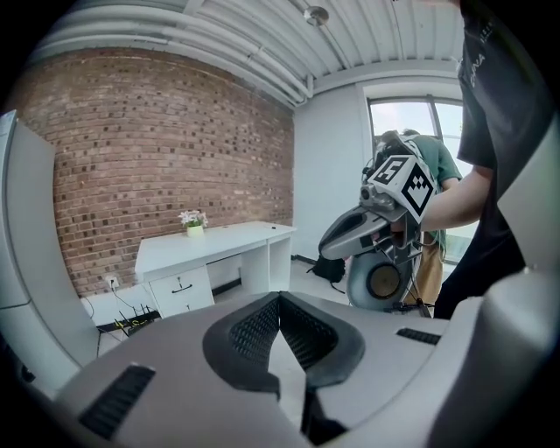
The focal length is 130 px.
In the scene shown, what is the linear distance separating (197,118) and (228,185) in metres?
0.764

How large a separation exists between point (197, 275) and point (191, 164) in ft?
3.223

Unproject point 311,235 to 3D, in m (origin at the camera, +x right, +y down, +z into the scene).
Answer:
(0.499, 0.171, 2.114)

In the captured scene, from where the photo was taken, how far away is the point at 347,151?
61.31 inches

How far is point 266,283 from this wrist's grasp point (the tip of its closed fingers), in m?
1.173

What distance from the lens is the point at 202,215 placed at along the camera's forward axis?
37.97 inches

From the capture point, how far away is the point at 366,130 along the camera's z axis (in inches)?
52.53

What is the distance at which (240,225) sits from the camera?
4.633 ft

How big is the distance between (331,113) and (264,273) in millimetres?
2338

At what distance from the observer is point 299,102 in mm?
1637

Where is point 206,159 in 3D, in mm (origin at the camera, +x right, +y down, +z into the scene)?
(-714, -641, 1116)

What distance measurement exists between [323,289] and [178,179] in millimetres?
1916

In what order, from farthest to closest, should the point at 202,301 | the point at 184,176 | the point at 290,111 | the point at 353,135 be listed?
the point at 290,111 → the point at 353,135 → the point at 184,176 → the point at 202,301

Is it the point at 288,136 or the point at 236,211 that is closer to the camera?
the point at 236,211

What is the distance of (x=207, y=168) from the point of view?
1.141m

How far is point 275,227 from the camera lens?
1316mm

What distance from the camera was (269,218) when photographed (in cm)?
185.8

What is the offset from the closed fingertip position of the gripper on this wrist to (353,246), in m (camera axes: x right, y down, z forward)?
(0.091, -0.025, 0.056)

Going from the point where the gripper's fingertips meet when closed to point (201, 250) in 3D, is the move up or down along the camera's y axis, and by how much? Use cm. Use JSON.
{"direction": "down", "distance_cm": 9.1}

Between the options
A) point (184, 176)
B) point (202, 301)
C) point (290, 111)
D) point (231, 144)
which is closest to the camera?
point (202, 301)

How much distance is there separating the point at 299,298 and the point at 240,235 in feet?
3.192

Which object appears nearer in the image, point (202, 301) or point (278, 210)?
point (202, 301)

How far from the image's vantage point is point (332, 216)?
1.844 metres

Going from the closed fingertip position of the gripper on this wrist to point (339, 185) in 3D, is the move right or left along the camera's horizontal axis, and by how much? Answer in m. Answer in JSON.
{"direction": "right", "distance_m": 0.824}

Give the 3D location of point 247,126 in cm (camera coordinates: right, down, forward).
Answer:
(-40.1, -120.0, 136.0)

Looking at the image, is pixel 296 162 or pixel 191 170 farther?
pixel 296 162

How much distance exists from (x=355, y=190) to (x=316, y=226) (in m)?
0.784
